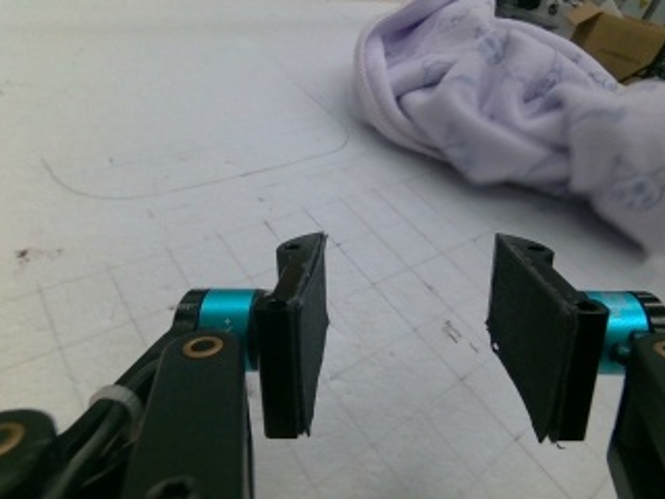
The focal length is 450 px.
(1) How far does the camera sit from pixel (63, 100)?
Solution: Approx. 8.8 inches.
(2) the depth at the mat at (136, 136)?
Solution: Approx. 8.4 inches.
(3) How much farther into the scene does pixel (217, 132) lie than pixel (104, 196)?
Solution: Approx. 1.9 inches.
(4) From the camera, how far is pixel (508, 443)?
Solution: Approx. 5.2 inches.
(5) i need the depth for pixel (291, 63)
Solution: Approx. 12.1 inches.
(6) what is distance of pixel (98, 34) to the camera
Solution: Approx. 11.2 inches.
